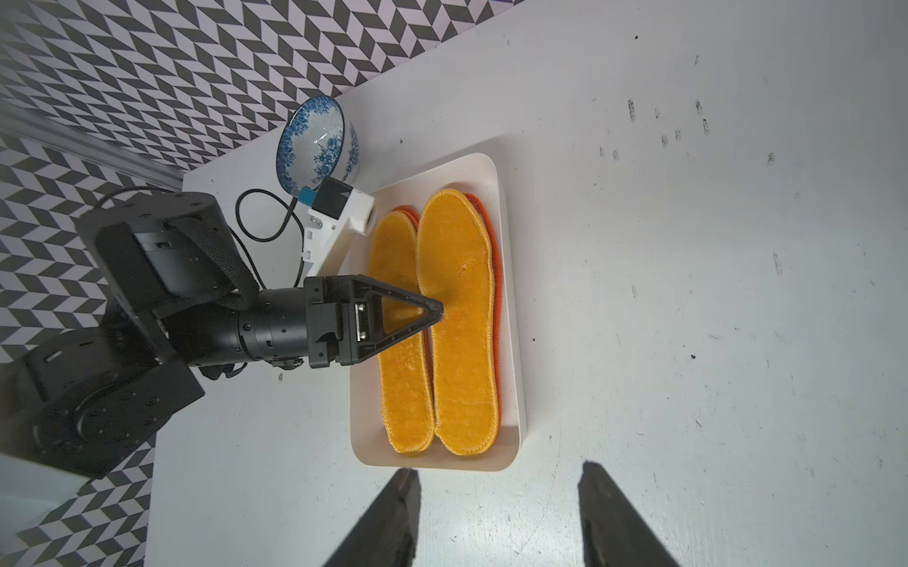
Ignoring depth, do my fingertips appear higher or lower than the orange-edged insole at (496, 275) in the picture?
lower
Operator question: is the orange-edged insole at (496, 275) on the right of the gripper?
yes
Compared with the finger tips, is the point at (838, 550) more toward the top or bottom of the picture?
bottom
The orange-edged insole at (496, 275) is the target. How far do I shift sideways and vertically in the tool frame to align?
1.9 centimeters right / 3.4 centimeters down
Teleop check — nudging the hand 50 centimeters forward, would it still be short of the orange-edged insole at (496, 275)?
no
